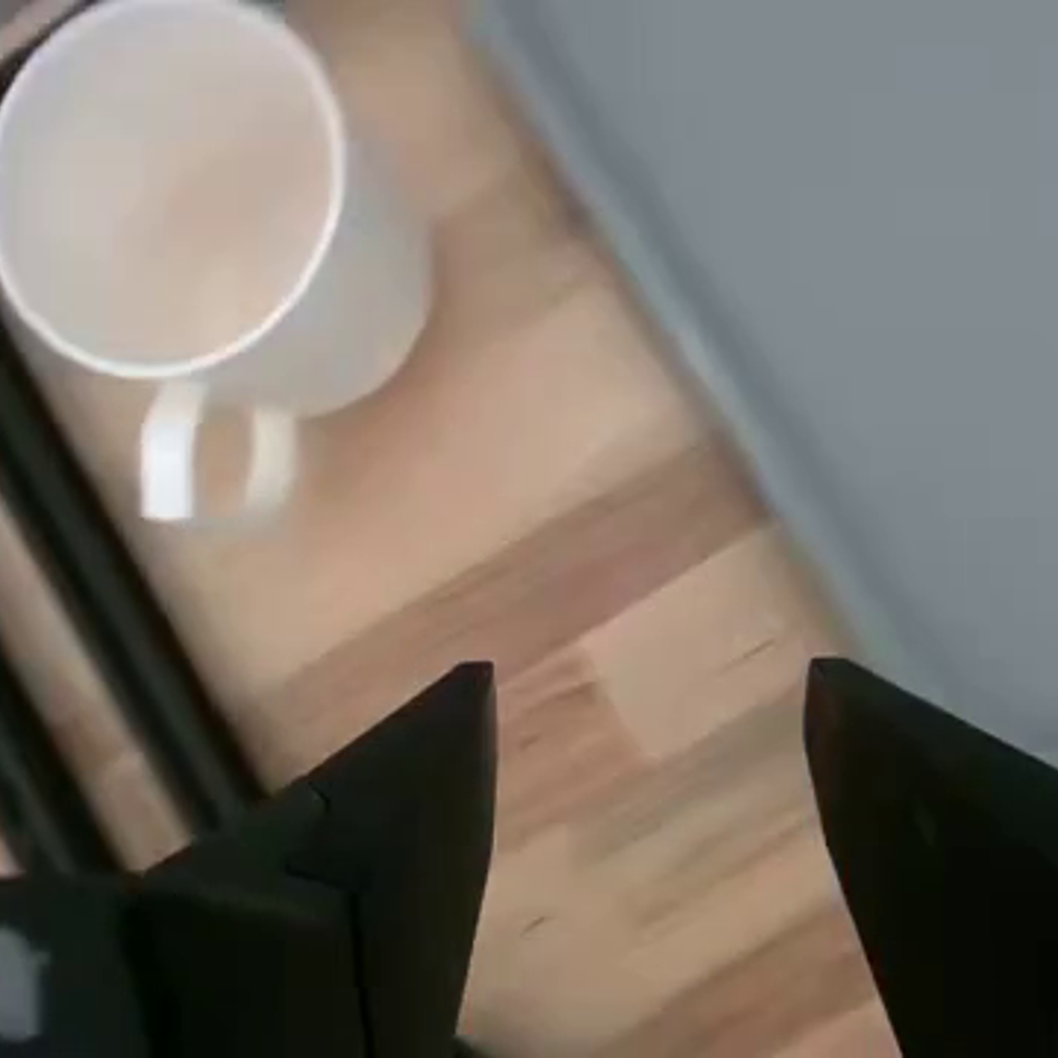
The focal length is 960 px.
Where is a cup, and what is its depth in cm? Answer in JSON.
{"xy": [204, 236], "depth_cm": 29.8}
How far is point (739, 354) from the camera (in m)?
0.275
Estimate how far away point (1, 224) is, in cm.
21.3
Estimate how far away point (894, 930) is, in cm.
8.5
